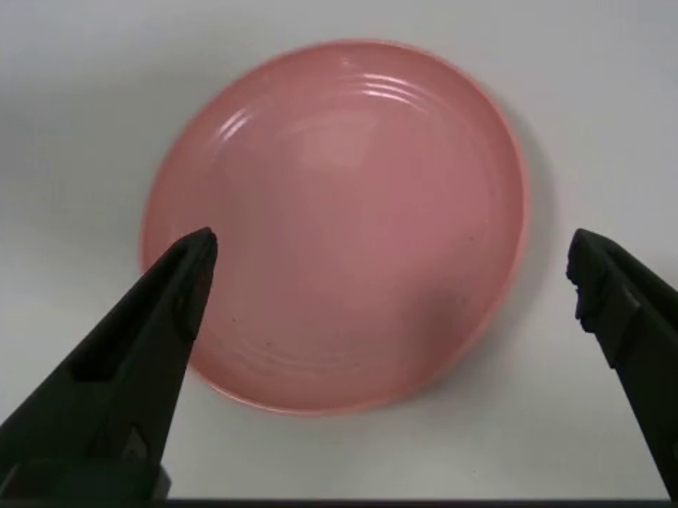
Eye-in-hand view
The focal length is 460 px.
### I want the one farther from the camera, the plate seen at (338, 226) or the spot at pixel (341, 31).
The spot at pixel (341, 31)

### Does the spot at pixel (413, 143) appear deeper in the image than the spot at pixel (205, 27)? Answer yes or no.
No

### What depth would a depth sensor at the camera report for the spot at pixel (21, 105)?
About 30.4 centimeters

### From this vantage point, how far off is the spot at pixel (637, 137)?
About 18.4 centimeters

